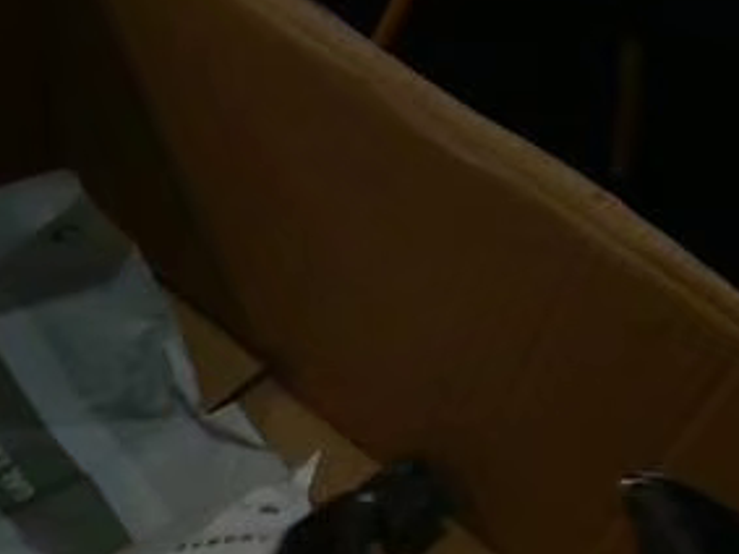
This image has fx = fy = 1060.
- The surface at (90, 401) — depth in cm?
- 32.5 centimeters
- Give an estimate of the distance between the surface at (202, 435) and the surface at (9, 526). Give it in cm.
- 6.6 centimeters
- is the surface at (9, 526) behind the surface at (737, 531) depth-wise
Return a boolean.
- true
